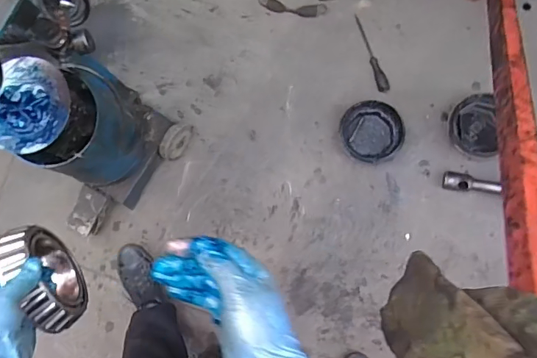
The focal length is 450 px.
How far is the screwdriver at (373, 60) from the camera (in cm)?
123.7
